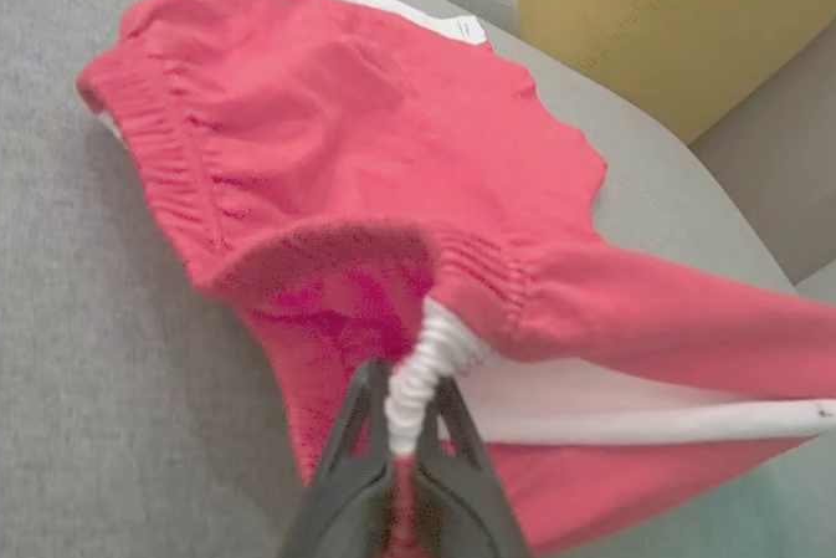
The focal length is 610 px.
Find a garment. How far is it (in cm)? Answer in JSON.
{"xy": [370, 184], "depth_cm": 22.3}
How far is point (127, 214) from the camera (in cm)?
17.5
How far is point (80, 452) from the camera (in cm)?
14.1
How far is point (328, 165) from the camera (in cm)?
20.8
